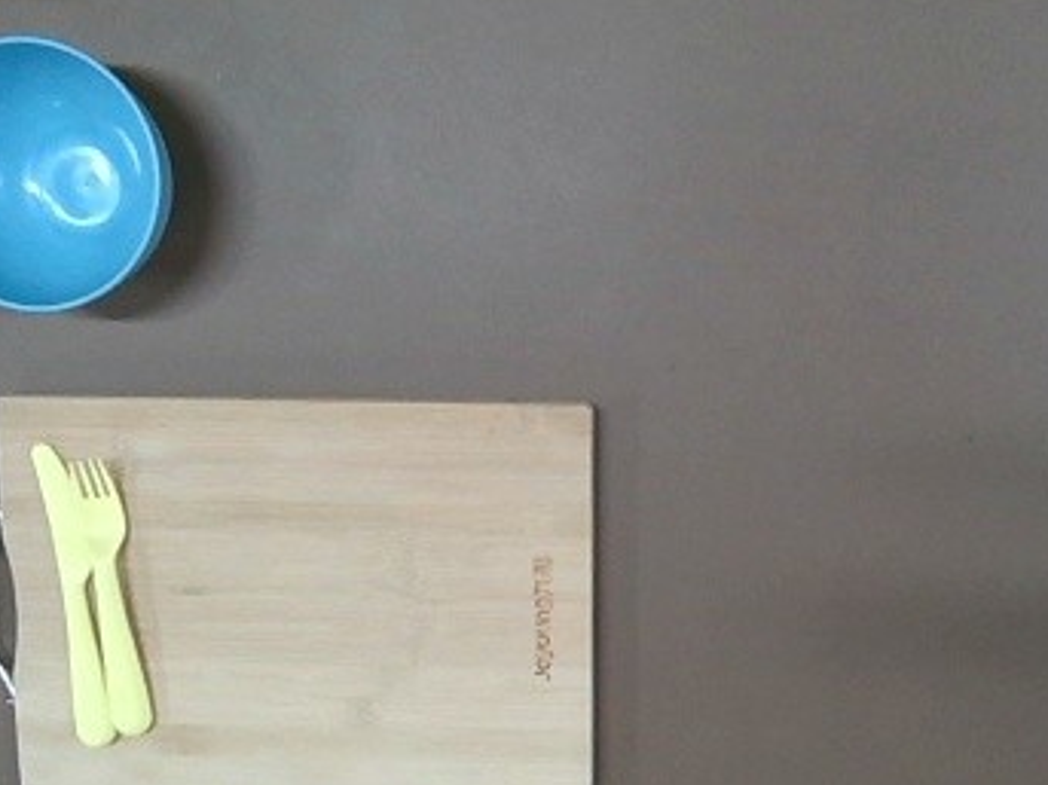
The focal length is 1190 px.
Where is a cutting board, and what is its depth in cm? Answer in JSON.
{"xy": [359, 575], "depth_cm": 65.2}
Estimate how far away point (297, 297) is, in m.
0.644
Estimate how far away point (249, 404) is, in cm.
64.0
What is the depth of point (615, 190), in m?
0.633
